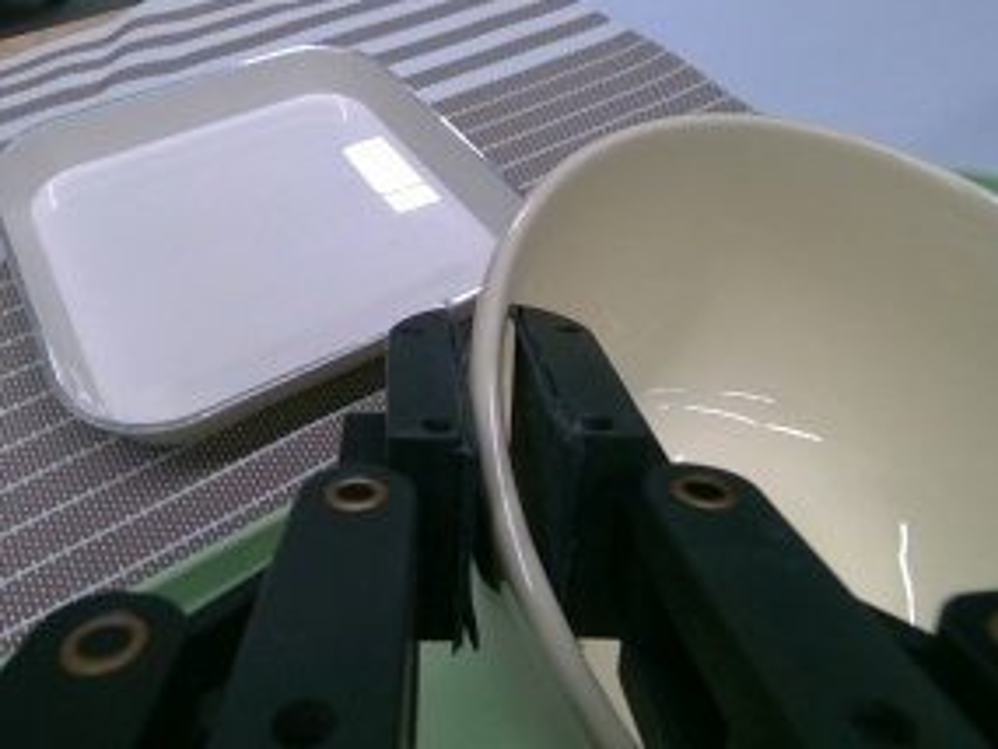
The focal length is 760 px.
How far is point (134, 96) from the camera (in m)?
0.285
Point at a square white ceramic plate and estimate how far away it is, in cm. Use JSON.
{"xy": [257, 211], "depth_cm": 26.8}
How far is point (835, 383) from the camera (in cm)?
13.5
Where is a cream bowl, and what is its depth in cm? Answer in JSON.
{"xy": [873, 341], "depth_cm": 12.8}
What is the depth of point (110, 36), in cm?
35.5
